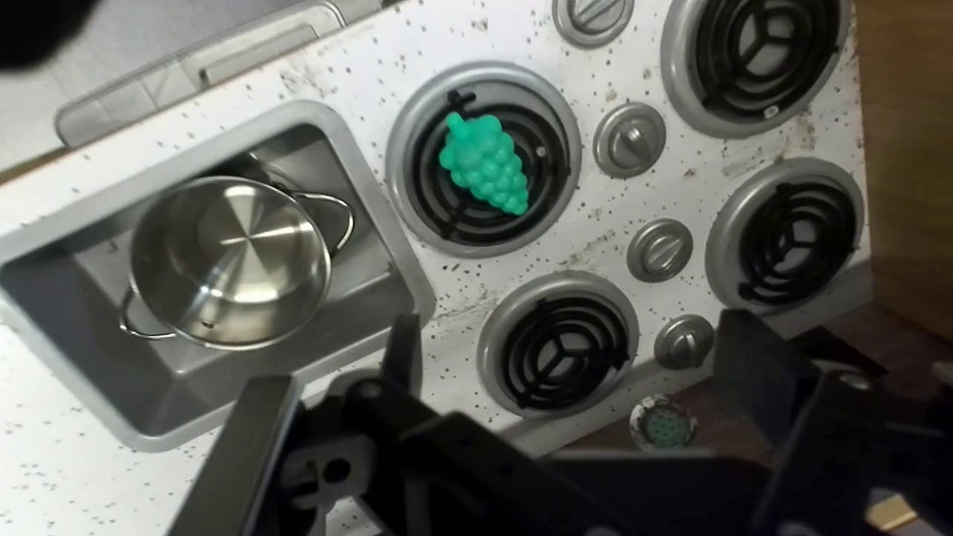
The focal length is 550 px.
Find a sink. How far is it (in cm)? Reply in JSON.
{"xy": [89, 330], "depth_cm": 39.0}
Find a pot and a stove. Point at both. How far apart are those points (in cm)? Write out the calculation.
Pot: pixel (230, 261), depth ≈ 38.7 cm
Stove: pixel (607, 212), depth ≈ 39.4 cm
Gap in the image plane ≈ 27.1 cm
Depth gap = 39.4 − 38.7 = 0.7 cm
Total distance = √(gap in the image plane² + depth gap²) = √(27.1² + 0.7²) = 27.1 cm
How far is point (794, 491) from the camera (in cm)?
7.4
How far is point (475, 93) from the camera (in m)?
0.335
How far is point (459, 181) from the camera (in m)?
0.326
